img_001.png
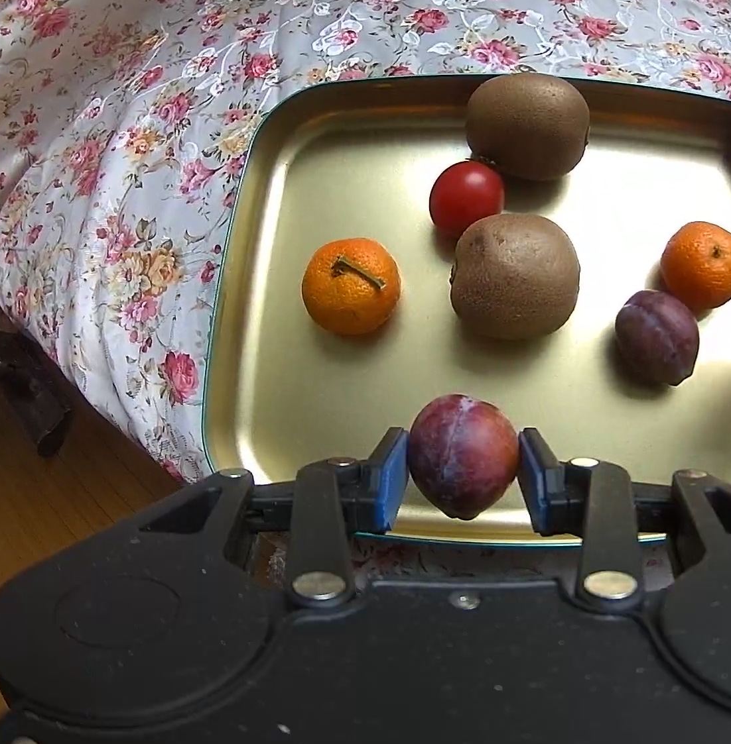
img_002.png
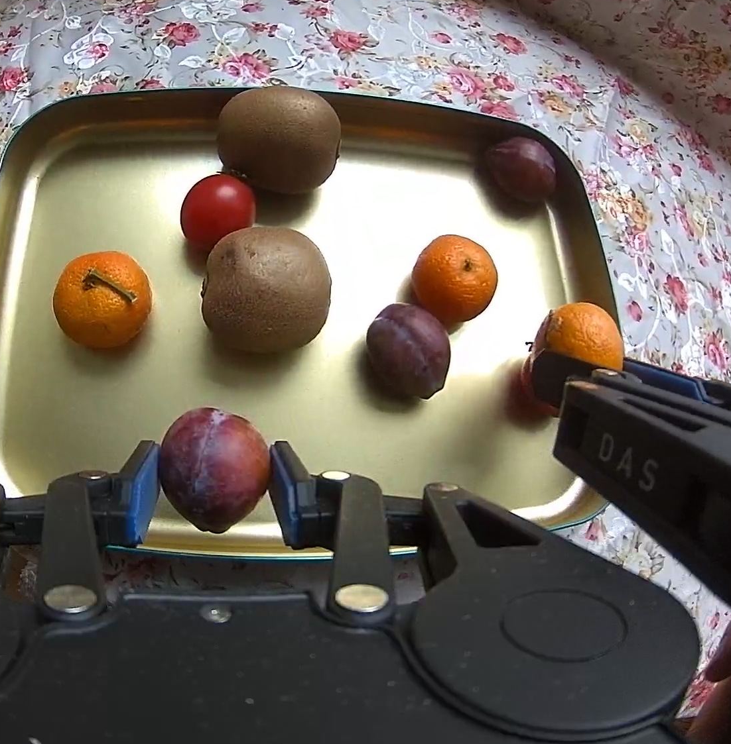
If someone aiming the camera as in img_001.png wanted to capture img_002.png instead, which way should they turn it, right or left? right
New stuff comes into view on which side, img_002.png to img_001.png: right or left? left
